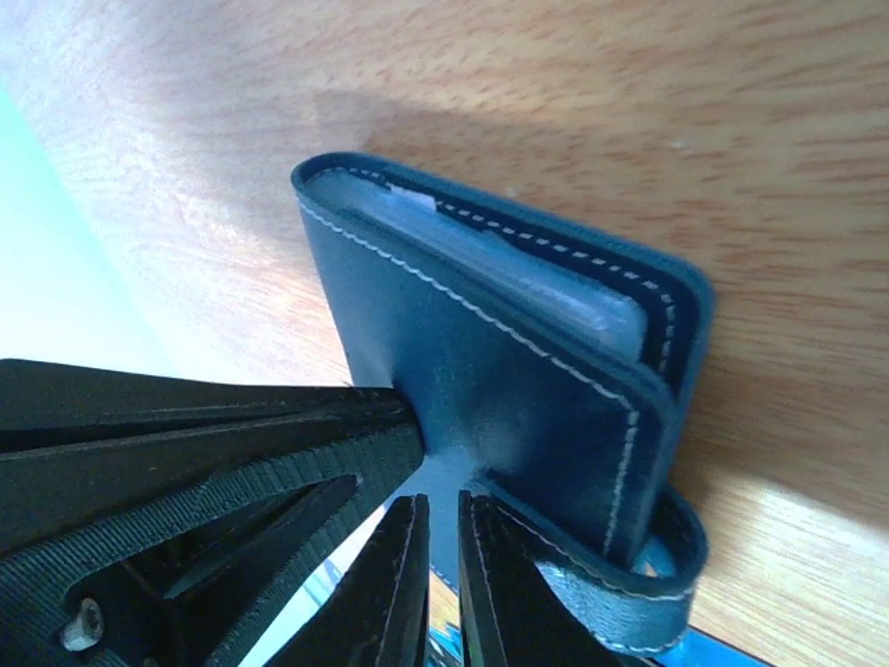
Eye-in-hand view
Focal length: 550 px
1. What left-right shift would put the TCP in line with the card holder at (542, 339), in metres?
right: 0.012
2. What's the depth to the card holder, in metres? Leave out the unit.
0.066
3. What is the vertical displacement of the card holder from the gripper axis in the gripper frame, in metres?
up: 0.042
